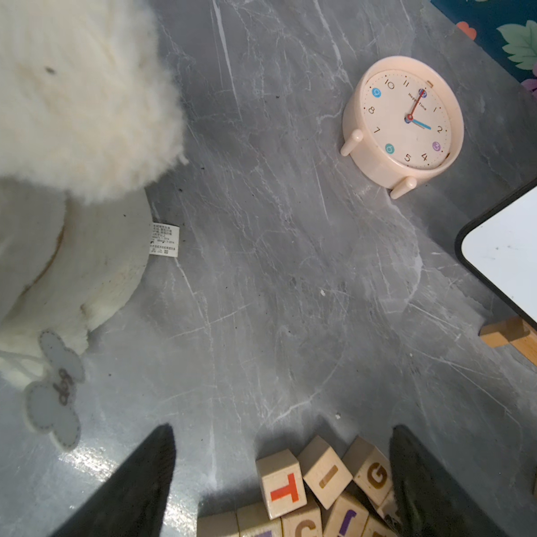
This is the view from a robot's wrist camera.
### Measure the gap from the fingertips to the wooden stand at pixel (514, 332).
about 278 mm

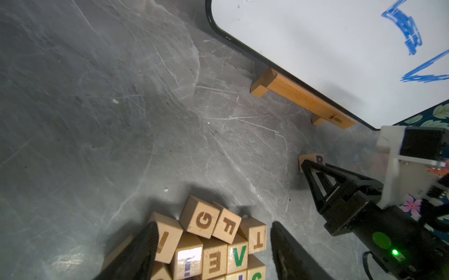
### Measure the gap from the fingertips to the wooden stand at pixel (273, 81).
about 170 mm

